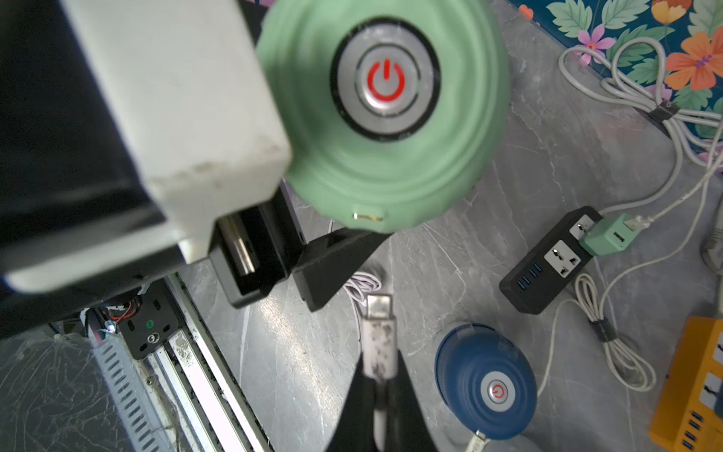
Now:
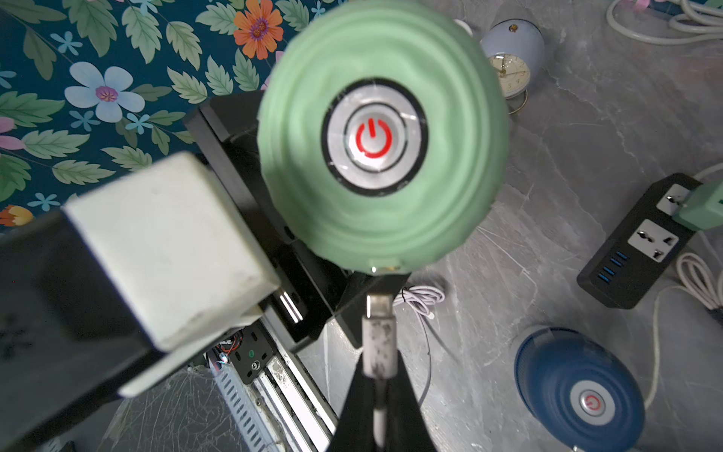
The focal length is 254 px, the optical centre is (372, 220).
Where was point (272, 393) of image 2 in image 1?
[170, 371]
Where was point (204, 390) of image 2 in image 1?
[75, 364]
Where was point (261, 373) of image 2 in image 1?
[159, 348]
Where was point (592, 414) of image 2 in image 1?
[496, 402]
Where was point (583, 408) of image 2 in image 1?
[489, 396]
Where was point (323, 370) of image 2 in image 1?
[238, 349]
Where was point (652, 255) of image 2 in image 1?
[560, 271]
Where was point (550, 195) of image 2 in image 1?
[489, 206]
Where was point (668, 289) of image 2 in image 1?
[565, 301]
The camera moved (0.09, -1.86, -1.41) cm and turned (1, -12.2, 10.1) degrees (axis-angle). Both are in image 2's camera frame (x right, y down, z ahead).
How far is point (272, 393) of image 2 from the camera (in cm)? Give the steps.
Match in image 1: (170, 371)
Lens distortion: small, but non-square pixels can throw off triangulation
Depth ≈ 39.7 cm
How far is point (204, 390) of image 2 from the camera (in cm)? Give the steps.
Match in image 1: (75, 364)
Lens distortion: small, but non-square pixels can throw off triangulation
Depth ≈ 43.1 cm
